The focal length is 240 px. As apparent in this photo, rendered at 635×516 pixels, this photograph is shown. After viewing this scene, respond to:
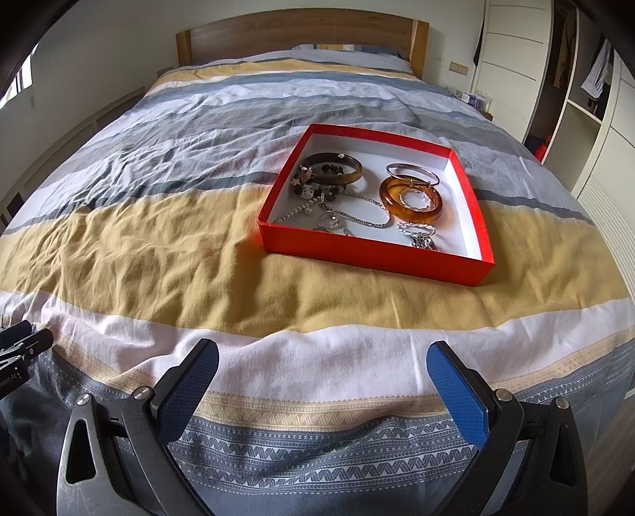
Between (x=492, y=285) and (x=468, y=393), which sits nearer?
(x=468, y=393)

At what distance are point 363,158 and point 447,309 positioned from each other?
0.226 m

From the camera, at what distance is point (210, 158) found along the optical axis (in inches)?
12.43

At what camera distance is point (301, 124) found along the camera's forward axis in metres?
0.387

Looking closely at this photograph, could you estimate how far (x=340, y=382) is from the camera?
13.7 cm

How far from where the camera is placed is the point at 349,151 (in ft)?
1.030

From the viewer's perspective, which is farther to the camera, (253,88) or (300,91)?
(253,88)

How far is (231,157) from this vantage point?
0.304m

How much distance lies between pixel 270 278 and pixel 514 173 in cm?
45.8

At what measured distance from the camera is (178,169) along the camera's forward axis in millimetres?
291

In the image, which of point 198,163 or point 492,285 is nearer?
point 492,285

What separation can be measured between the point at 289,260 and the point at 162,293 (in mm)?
115

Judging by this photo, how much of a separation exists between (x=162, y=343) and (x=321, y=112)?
1.590ft

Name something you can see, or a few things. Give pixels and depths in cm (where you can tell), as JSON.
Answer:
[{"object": "striped bedspread", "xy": [166, 246], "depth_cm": 20.7}, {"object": "thin silver bangle", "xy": [412, 171]}, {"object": "wooden headboard", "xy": [301, 33]}, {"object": "dark brown bangle", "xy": [349, 174]}, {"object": "red box", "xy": [368, 256], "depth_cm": 18.9}, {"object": "amber bangle", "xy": [412, 211]}]

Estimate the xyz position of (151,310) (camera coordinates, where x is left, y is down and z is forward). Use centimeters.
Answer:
(14.1, 3.3, 16.3)

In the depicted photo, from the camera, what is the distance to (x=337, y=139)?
1.004 feet

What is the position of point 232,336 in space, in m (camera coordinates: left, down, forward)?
(0.063, 0.046, 0.159)

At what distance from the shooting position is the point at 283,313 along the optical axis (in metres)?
0.179
